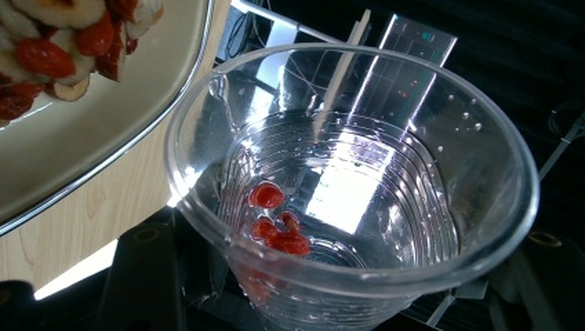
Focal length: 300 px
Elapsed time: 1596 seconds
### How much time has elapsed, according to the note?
1596 seconds

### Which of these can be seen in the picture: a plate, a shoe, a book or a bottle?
Plate

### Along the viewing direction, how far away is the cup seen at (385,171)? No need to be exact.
15 cm

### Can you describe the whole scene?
A transparent cup with a few wet red pieces inside takes up much of the view, with dark gripper-like parts near the bottom edge. At the upper left, a pale dish with a shiny rim holds red and whitish pieces of food on a light wood-look surface. The background on the right is mostly dark.

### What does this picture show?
A clear ridged plastic cup with a few red pieces inside is seen from above, near a dish of food.

